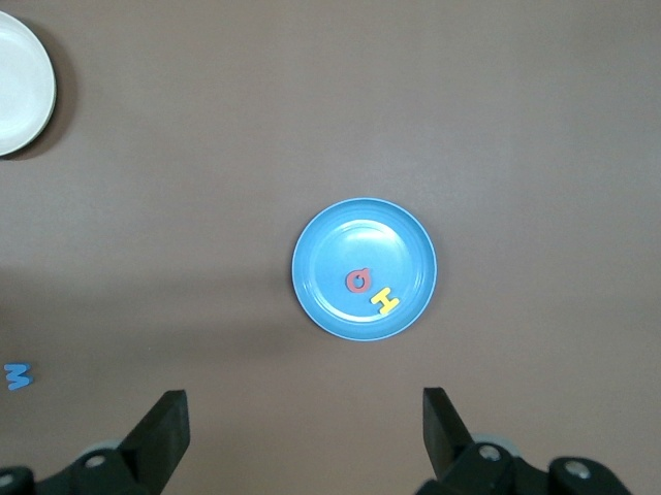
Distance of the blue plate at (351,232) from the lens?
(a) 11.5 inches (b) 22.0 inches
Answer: b
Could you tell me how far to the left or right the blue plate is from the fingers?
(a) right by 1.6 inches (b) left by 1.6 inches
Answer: a
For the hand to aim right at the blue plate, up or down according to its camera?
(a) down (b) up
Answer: b
